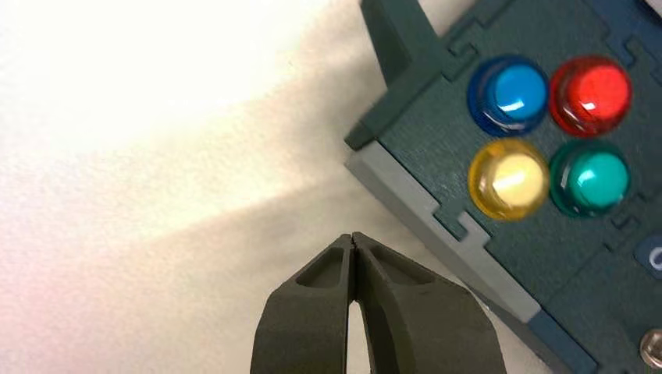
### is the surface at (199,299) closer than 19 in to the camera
yes

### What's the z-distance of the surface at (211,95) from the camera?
8.6 in

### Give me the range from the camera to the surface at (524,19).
5.4 in

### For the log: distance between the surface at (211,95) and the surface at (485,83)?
6.5 in

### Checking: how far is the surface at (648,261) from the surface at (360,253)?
5.2 in

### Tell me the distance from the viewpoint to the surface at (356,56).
8.8 in

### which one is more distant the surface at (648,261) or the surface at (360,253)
the surface at (648,261)

